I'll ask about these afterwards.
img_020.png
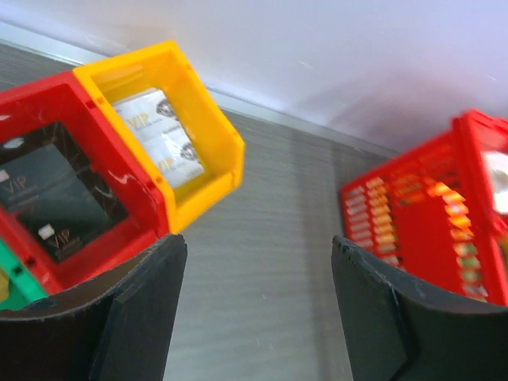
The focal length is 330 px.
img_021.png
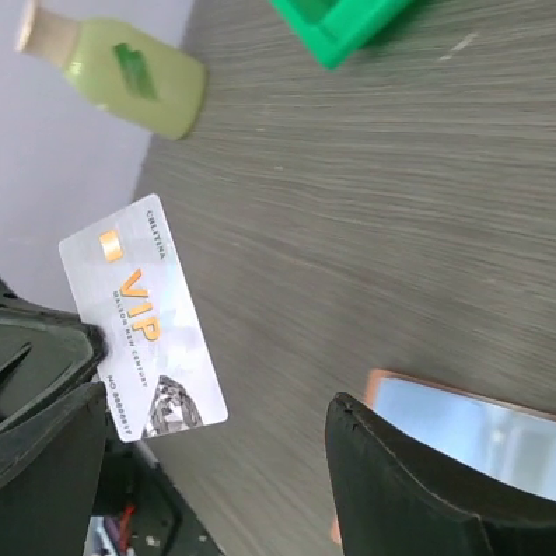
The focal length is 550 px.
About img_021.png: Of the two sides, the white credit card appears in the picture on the left.
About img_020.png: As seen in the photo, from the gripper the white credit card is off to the left.
